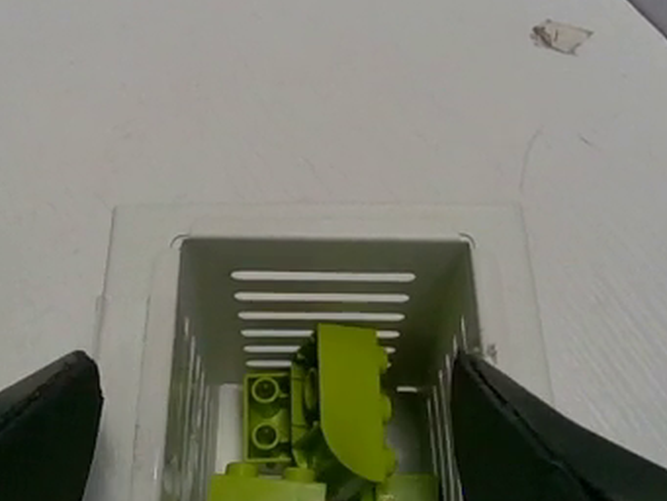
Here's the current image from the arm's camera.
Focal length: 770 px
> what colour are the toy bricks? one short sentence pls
The toy bricks are lime green.
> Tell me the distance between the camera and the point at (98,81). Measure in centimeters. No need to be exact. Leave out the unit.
39
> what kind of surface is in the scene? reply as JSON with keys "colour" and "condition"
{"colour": "white", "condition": "scuffed, with a small brownish mark or chip"}
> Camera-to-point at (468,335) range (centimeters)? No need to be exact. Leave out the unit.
20
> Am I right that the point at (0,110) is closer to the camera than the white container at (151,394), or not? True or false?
False
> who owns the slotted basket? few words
Can't tell from the photo.
